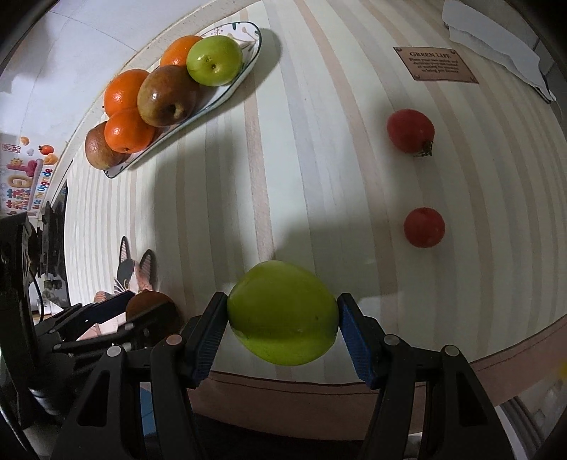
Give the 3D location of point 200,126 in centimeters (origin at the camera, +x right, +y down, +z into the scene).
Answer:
(-8.0, -11.2, 18.4)

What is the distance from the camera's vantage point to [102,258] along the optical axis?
0.836 ft

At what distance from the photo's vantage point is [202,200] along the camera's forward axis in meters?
0.178

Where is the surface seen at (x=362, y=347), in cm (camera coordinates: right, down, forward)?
(3.1, 4.1, 7.2)

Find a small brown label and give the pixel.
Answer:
(434,64)

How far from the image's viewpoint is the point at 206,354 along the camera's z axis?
7.3cm

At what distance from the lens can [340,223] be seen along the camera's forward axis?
0.137 m

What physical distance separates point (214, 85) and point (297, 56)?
0.081 metres

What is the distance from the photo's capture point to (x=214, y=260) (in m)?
0.171

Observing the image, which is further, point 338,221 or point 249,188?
point 249,188

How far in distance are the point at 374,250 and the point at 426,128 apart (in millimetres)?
85

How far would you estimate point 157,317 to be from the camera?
144mm

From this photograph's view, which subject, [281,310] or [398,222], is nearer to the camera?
[281,310]

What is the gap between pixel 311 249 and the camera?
14.4 cm

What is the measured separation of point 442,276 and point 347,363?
0.289ft

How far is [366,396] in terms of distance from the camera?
0.125 metres

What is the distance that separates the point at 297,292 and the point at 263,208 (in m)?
0.080

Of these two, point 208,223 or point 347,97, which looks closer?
point 347,97
